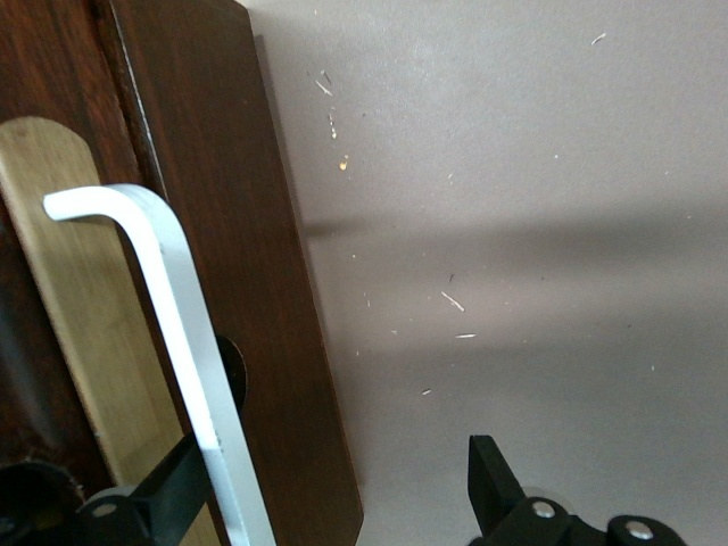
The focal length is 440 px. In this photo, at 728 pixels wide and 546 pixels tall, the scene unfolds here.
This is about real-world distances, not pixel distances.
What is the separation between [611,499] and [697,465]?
53 millimetres

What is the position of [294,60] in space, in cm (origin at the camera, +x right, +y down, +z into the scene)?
(-4.2, -12.3, 24.8)

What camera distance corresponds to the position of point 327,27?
23.8 cm

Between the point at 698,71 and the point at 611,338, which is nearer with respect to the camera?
the point at 698,71

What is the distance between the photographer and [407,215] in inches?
10.07

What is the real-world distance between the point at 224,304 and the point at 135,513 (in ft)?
0.30

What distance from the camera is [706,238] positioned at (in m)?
0.22

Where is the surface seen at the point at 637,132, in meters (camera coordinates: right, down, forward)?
(0.133, -0.072, 0.215)

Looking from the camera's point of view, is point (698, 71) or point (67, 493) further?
point (698, 71)

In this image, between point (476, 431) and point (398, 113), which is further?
point (476, 431)

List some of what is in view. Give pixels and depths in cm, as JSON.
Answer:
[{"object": "white handle", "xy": [172, 330], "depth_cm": 12.2}, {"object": "pale wood strip", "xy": [80, 330], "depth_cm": 12.5}]

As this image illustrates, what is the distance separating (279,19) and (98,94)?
5.43 inches

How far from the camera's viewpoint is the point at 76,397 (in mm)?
124

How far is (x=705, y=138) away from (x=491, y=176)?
0.10 metres

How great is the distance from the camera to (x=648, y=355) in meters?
0.24

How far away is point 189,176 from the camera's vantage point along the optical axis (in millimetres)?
174

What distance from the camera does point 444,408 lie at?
0.936 ft

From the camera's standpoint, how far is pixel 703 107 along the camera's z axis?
205 millimetres
